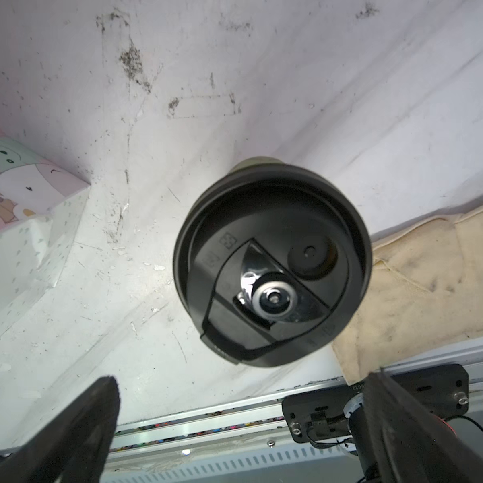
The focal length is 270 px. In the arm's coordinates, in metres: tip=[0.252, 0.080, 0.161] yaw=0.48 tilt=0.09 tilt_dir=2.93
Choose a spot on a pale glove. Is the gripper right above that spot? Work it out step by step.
Pale glove: at (475, 274)
Going straight down, the gripper lands at: (239, 334)
Offset right in the image ≈ 0.196 m
Offset up in the image ≈ -0.039 m, after correcting for the viewing angle (in raw pixels, the point is above the landing spot)
Image right, in the arm's axes = (cos(yaw), sin(yaw)) = (cos(0.48), sin(0.48)) = (0.887, 0.462)
Image up, in the arm's axes = (-sin(yaw), cos(yaw)) = (-0.462, 0.887)
Move = offset right * image right + offset up * image up = 0.196 * (0.887, 0.462) + (-0.039) * (-0.462, 0.887) = (0.192, 0.056) m
Goal = tip + move = (0.252, 0.080) + (0.192, 0.056) = (0.444, 0.136) m
Distance to move = sqrt(0.192^2 + 0.056^2) = 0.200 m
Lined up (within 0.02 m)? 0.200 >= 0.02, so no
